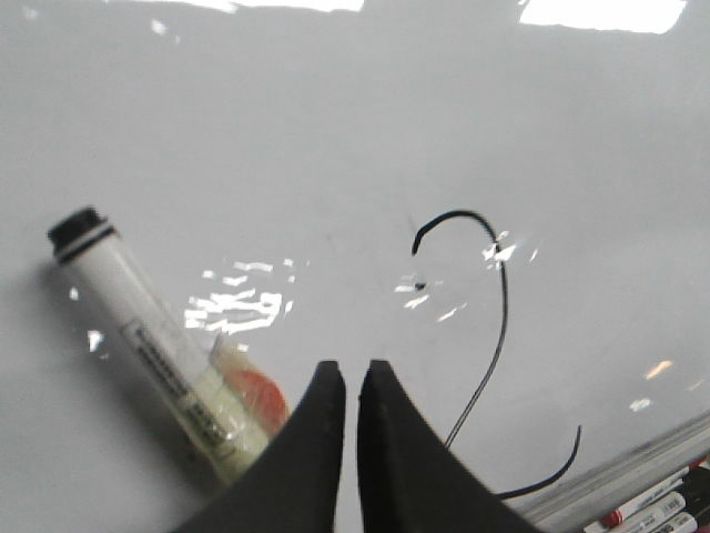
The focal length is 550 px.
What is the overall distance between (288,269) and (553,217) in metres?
0.133

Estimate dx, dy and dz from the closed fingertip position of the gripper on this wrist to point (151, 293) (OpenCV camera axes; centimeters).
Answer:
(-5.4, -2.0, 3.1)

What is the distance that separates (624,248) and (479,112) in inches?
4.35

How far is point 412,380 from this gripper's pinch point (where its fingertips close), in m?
0.099

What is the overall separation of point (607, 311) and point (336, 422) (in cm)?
22.2

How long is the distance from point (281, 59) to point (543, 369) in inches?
6.75

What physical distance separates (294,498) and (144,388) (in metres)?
0.112

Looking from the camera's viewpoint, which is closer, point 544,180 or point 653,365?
point 544,180

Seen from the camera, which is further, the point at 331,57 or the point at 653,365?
the point at 653,365

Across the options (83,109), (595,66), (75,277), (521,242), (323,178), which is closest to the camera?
(75,277)

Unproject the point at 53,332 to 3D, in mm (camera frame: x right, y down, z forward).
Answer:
(-83, 24, 153)

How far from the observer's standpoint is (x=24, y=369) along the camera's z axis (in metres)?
0.149

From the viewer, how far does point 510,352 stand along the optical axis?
237 mm

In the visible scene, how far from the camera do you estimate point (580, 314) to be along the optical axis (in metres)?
0.260

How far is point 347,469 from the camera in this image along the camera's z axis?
0.645ft

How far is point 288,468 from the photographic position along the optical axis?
0.074 metres

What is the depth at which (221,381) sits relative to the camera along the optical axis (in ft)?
0.501

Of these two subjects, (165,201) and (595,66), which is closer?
(165,201)

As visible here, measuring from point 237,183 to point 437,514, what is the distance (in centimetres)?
13.5

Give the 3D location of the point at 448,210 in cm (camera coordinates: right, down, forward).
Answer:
(3.8, -1.4, 22.3)

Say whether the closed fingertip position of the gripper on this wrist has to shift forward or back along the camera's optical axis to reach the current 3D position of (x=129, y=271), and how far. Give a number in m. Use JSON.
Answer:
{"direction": "forward", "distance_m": 0.027}

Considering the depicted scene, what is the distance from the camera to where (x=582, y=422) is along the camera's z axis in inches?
10.10

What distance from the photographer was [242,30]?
0.182 meters

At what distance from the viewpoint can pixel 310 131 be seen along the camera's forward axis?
0.194m

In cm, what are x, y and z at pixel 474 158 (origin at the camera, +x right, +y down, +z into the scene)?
(5.0, -3.6, 23.1)

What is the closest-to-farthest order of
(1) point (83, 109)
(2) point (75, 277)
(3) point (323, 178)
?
(2) point (75, 277)
(1) point (83, 109)
(3) point (323, 178)

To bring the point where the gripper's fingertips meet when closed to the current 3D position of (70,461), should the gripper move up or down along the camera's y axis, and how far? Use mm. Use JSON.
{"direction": "down", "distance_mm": 27}
